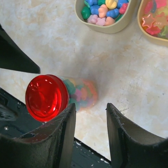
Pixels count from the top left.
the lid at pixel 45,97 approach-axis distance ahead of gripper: 3.3 cm
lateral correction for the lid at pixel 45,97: left
